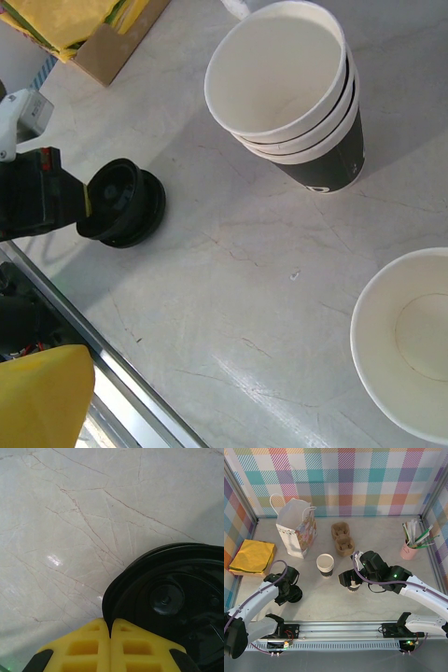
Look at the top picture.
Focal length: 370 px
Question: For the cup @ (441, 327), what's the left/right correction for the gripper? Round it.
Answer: 12 centimeters right.

